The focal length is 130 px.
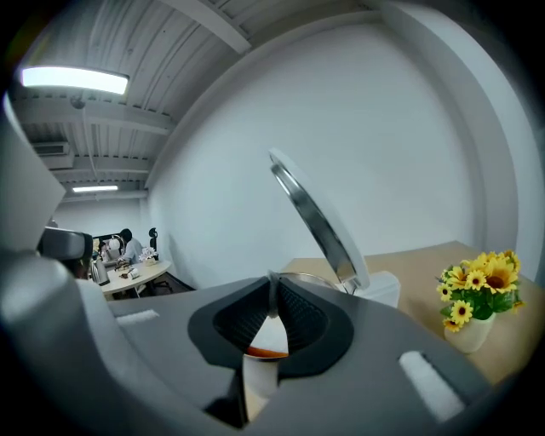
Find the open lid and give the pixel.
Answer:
[317,224]

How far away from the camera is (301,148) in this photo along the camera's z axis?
670mm

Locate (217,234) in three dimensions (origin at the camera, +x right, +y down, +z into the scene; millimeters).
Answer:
(-515, 174, 1118)

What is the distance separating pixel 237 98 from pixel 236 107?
100mm

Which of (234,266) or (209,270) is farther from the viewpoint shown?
(209,270)

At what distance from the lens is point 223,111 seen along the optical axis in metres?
0.91

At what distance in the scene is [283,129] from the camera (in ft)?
2.29

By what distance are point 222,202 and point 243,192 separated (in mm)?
240

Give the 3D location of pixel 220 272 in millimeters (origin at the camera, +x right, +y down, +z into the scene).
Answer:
(-547, 586, 1195)

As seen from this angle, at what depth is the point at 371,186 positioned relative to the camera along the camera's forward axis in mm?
518

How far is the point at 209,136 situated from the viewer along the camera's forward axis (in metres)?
1.02

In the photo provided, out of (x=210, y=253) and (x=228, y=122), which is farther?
(x=210, y=253)

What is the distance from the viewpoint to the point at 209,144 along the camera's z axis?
103.1 cm

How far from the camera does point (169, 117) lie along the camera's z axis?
1237mm

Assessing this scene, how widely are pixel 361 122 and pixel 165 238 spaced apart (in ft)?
9.42

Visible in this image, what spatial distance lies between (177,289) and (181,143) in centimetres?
229.7

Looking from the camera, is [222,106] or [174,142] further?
[174,142]

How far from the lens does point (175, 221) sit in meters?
1.55
